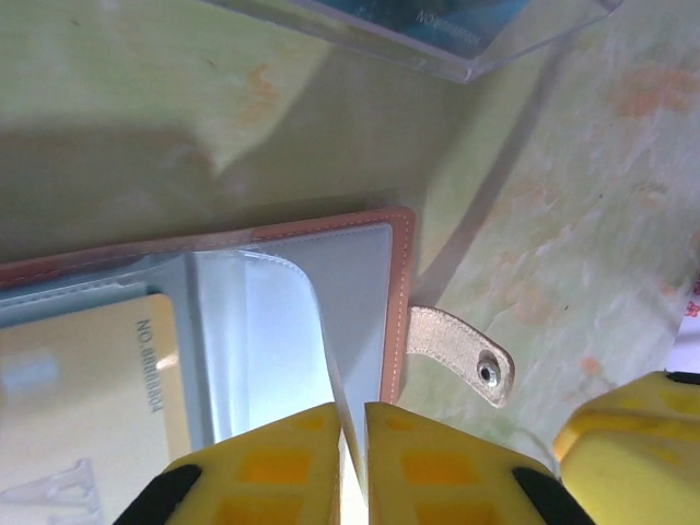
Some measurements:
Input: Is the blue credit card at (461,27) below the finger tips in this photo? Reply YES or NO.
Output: NO
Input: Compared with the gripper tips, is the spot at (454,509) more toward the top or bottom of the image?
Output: Bottom
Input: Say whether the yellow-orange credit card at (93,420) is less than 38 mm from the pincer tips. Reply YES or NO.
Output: NO
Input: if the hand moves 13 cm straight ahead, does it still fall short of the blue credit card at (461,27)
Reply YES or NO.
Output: NO
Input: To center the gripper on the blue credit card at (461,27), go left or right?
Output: Right
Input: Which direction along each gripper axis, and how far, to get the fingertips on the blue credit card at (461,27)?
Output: 29 mm right, 71 mm up, 71 mm forward
